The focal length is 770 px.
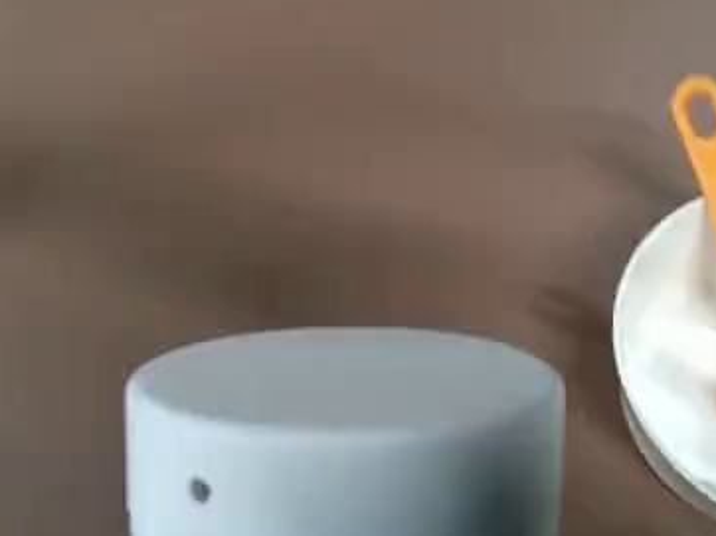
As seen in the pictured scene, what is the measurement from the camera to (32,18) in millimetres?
389

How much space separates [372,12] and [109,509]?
0.817 ft

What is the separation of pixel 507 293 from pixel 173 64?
0.629 feet

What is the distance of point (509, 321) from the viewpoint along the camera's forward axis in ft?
0.932

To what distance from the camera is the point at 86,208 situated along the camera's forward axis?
1.078 ft

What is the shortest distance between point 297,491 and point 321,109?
28.1 centimetres

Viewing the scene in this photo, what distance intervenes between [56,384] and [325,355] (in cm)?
20.7

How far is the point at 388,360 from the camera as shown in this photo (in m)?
0.110

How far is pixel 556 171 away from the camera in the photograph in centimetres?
31.6

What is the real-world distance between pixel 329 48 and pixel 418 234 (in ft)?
0.363

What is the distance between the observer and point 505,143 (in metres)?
0.326

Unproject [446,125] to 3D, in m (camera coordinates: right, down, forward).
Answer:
(0.039, -0.061, 0.334)

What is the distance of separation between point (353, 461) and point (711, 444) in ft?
0.684

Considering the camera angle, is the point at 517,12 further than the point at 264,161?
Yes

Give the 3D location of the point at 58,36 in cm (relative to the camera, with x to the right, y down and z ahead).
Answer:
(-14.2, -11.0, 38.1)

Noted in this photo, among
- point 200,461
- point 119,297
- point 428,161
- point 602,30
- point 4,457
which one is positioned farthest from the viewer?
point 602,30

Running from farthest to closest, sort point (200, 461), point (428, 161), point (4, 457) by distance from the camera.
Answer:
1. point (428, 161)
2. point (4, 457)
3. point (200, 461)

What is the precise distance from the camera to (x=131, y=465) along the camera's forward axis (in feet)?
0.316

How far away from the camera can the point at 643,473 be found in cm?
24.9

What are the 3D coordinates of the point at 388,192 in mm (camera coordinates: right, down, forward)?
(13, -31, 319)

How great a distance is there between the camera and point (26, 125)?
0.354m

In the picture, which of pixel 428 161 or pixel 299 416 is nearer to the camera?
pixel 299 416
